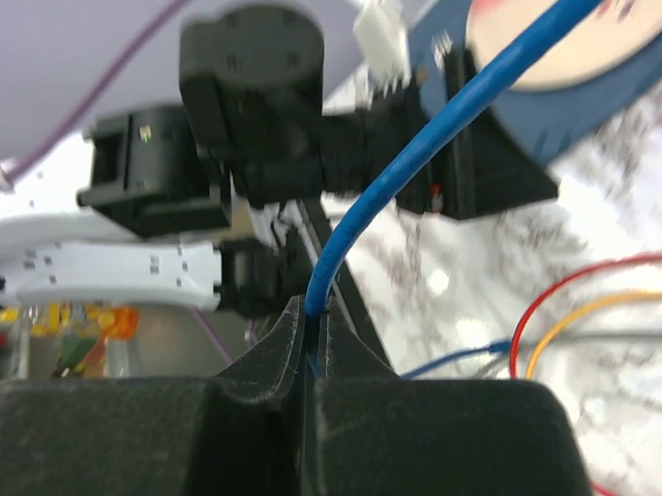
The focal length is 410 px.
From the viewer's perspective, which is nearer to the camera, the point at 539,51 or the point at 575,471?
the point at 575,471

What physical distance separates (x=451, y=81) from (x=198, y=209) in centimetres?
16.8

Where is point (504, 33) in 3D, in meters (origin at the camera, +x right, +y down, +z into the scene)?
(0.188, -0.239, 0.444)

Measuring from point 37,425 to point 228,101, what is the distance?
0.603 feet

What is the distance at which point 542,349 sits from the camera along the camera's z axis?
1.156ft

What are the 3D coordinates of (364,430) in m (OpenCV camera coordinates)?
(0.002, 0.014, 0.031)

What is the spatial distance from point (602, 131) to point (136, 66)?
21.48 inches

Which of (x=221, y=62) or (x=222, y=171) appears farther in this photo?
(x=222, y=171)

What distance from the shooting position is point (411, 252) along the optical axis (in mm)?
471

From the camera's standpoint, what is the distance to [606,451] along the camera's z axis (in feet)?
1.046

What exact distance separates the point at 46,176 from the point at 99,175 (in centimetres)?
4.7

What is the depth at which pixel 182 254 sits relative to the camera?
0.432m

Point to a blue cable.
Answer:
(362, 217)

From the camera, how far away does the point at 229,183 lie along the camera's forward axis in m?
0.248

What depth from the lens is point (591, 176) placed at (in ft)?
1.215

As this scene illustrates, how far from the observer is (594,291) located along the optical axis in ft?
1.142

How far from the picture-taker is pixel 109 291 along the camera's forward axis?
396 millimetres

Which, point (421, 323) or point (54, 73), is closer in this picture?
point (421, 323)
